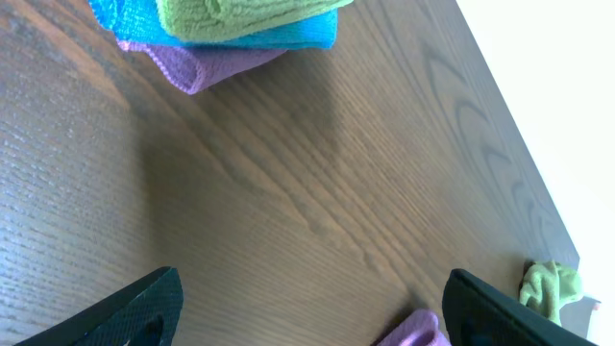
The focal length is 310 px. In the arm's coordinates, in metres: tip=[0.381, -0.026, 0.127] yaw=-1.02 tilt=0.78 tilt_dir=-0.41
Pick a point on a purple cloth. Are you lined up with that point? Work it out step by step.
Purple cloth: pixel (195, 67)
Going straight down, the gripper lands at: (173, 217)
Offset right in the image ~ 0.005 m
Offset up in the image ~ 0.091 m
Image right, in the arm's axes = (cos(yaw), sin(yaw)) = (cos(-1.02), sin(-1.02)) = (0.523, -0.852)
Image up, in the arm's axes = (-sin(yaw), cos(yaw)) = (0.852, 0.523)
Move = offset right * image right + offset up * image up = 0.005 * (0.523, -0.852) + 0.091 * (0.852, 0.523) = (0.080, 0.043) m
Target = tip + move = (0.381, -0.026) + (0.080, 0.043) = (0.461, 0.017) m
Length of the move = sqrt(0.080**2 + 0.043**2) = 0.091 m
Lined up (within 0.02 m)? 0.091 >= 0.02, so no
